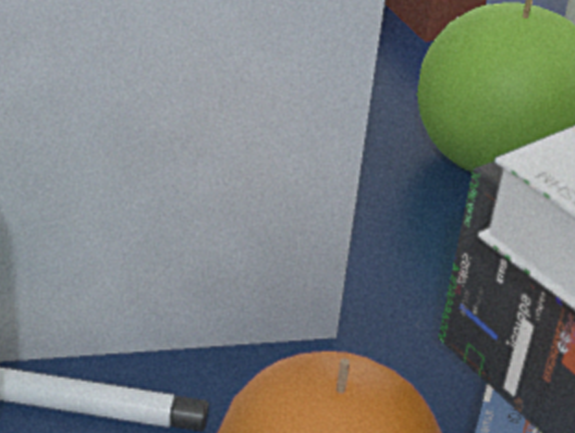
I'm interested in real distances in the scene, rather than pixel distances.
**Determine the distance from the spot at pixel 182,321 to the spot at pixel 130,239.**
3.9 centimeters.

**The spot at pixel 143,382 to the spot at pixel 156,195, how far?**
6.6 centimeters.

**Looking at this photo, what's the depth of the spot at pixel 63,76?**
34.6 centimeters.

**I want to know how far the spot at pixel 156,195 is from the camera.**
37.8 centimeters.

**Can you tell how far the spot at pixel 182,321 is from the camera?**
41.1 centimeters.

